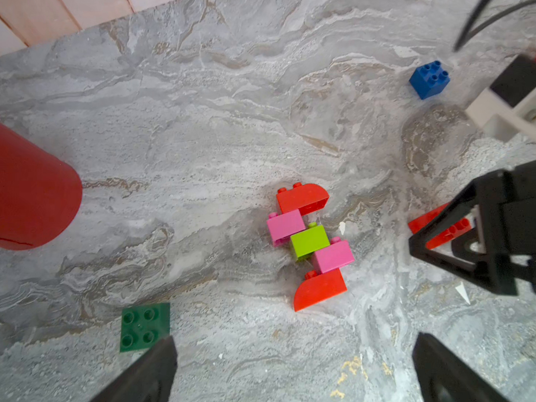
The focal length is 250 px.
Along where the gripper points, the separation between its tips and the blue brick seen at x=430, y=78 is 269 millimetres.
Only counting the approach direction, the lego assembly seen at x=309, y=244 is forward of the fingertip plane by 120 millimetres.
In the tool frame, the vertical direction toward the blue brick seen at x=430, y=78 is up.
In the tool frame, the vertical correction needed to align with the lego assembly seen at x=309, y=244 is 39 millimetres down.
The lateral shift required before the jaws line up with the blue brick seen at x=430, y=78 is 163 millimetres right.
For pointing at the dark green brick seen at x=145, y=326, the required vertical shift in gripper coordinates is down.
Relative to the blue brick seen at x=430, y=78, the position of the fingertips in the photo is lower.
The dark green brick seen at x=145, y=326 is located 166 millimetres from the end effector's fingertips.
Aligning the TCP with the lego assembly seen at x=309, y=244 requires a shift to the right.
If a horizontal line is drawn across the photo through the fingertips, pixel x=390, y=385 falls below it.
